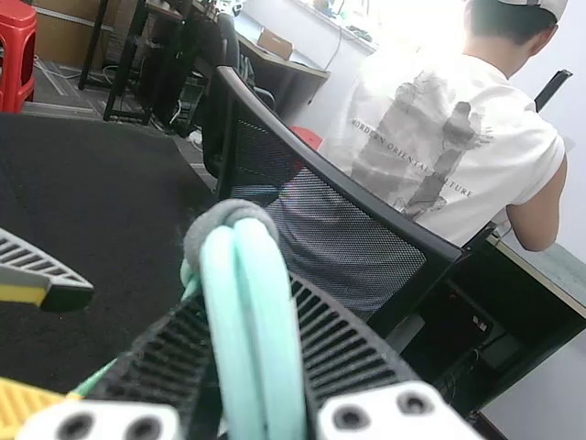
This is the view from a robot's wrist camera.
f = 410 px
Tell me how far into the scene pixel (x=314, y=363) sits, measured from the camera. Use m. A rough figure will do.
0.09 m.
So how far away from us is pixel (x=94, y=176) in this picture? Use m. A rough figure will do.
Roughly 0.53 m from the viewpoint.
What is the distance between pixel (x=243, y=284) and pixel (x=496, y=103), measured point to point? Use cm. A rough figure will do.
Estimated: 68 cm.
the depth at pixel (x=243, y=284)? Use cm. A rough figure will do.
9 cm or so.
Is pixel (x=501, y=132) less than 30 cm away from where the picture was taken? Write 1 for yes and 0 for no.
0
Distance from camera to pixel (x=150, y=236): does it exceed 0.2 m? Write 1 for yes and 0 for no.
1
